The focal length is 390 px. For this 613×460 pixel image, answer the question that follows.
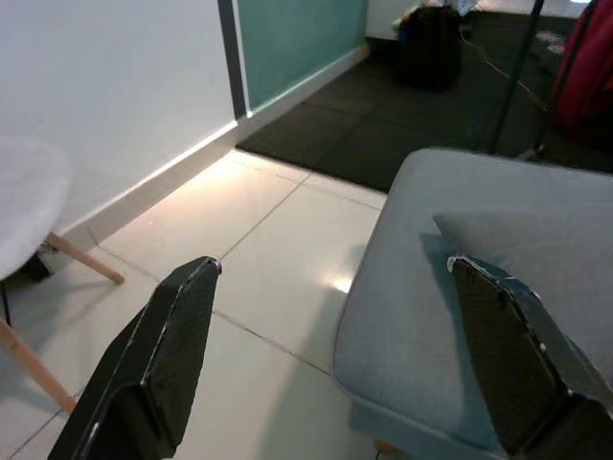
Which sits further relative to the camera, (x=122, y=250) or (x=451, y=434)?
(x=122, y=250)

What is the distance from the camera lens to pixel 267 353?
0.839 m

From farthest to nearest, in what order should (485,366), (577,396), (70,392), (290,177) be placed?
(290,177), (70,392), (485,366), (577,396)

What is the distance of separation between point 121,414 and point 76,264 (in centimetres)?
113.6

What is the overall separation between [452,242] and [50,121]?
897 millimetres

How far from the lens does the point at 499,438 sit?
0.082 m

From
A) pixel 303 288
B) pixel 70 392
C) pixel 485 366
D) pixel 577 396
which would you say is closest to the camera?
pixel 577 396

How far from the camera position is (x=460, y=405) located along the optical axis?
15.52 inches

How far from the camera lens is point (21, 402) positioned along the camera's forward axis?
775mm

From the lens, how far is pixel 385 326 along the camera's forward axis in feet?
1.535

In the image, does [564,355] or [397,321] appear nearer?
[564,355]

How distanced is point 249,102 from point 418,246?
105.2 centimetres

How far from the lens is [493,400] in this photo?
0.279 feet

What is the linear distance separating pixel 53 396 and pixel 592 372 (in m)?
0.898

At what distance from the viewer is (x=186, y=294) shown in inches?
3.40

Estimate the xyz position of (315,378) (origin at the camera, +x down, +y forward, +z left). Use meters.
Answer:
(0.303, 0.802, -0.013)

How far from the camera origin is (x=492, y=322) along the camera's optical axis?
87mm

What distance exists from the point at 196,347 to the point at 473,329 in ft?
0.220

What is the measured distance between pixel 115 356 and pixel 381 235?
1.815 ft

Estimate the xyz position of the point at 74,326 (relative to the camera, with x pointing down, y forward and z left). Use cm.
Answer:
(21.8, 88.7, 53.2)

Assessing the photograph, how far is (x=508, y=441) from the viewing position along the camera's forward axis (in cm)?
7.9

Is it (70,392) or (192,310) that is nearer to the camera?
(192,310)

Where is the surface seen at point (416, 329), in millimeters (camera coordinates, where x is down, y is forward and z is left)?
(116, 460, -125)
